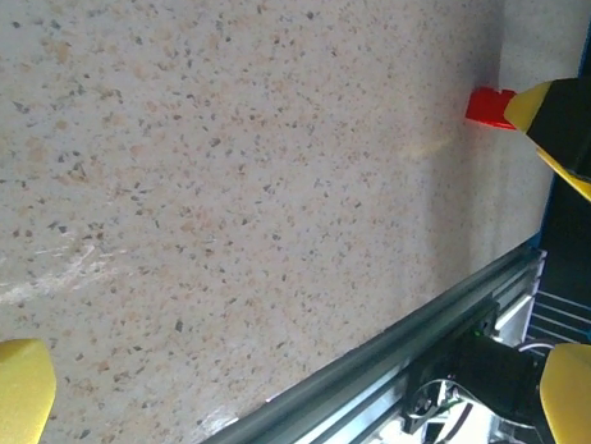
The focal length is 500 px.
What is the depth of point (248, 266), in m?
0.22
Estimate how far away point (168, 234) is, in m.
0.18
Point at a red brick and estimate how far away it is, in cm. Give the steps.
Pixel: (489, 105)
Edges: (489, 125), (494, 90)
Span in pixels = √((494 - 489)² + (125 - 90)²) = 35 px
Real span ≈ 2.6 cm
Depth = focal length × real span / span in pixels = 500 × 2.6 / 35 = 37.1 cm
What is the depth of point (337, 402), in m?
0.32
